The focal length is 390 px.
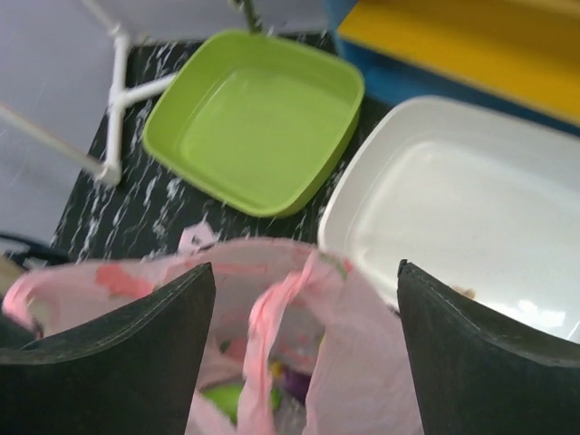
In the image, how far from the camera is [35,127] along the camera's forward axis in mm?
627

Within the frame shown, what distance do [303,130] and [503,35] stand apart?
0.331 metres

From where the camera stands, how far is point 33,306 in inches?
11.01

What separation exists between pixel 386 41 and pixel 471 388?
1.682ft

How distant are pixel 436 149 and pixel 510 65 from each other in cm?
16.3

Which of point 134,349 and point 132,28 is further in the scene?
point 132,28

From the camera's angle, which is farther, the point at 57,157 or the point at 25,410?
the point at 57,157

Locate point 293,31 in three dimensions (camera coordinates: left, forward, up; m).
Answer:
(-0.007, 0.775, 0.367)

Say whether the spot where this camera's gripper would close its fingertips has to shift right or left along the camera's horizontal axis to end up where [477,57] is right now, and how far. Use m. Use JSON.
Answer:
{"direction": "right", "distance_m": 0.216}

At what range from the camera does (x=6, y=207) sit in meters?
0.783

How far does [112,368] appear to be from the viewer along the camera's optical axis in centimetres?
7.4

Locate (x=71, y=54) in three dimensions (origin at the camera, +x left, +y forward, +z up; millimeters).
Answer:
(465, 857, 346)

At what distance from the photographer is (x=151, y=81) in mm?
874

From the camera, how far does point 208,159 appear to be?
0.734 meters

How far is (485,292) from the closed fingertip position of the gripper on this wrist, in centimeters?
42.6

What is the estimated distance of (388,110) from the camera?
2.076 feet

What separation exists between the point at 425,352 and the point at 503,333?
0.116 feet

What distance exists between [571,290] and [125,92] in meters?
0.869

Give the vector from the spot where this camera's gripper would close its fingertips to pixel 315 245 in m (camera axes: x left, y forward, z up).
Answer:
(-0.035, 0.454, -0.022)

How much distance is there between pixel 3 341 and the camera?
255mm

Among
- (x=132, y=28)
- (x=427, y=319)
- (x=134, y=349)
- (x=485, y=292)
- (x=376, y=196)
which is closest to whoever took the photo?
(x=134, y=349)

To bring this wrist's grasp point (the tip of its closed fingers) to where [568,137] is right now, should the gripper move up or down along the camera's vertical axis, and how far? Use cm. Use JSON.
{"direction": "up", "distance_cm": 11.5}

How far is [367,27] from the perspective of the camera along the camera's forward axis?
527mm

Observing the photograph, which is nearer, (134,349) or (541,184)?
(134,349)

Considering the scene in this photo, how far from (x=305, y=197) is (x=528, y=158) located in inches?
11.97

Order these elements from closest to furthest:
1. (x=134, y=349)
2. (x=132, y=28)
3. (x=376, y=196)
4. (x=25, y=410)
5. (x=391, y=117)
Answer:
(x=25, y=410) < (x=134, y=349) < (x=391, y=117) < (x=376, y=196) < (x=132, y=28)

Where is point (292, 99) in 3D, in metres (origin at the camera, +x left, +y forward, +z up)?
(-0.005, 0.711, 0.213)
